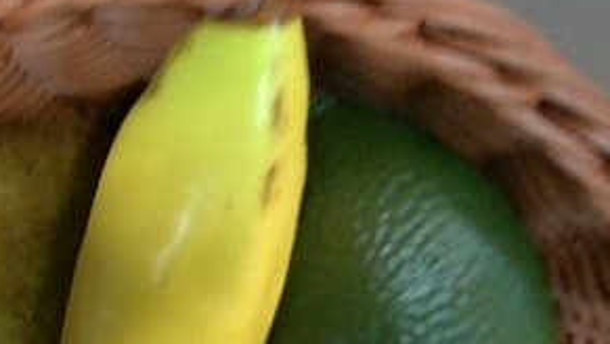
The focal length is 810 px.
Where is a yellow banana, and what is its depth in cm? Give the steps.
Location: (193, 221)
Edge pixels: (66, 319), (264, 340)
Span in pixels = √((264 - 66)² + (340 - 319)²) = 199 px
Real span ≈ 3.4 cm
Depth = focal length · real span / span in pixels = 810 · 3.4 / 199 = 13.8 cm
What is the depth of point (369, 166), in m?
0.160
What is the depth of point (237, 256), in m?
0.131
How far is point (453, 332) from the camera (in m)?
0.155
